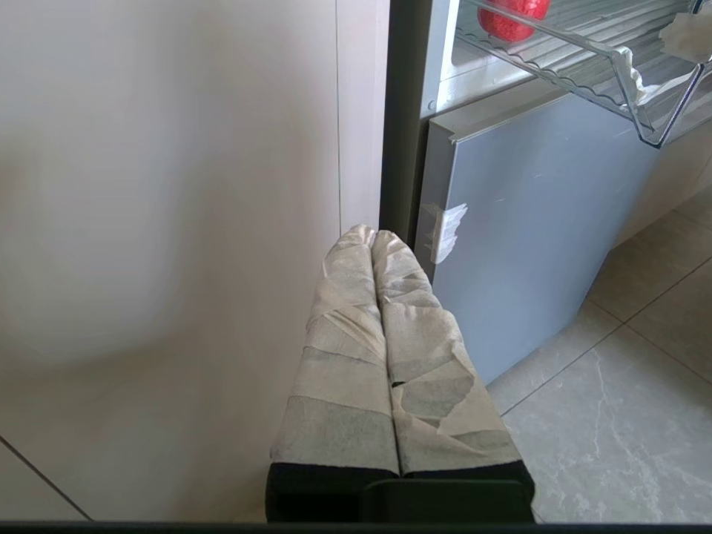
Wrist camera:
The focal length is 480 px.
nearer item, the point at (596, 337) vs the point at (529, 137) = point at (529, 137)
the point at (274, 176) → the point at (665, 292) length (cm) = 134.1
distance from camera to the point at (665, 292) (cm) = 142.4
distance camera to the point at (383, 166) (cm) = 65.2
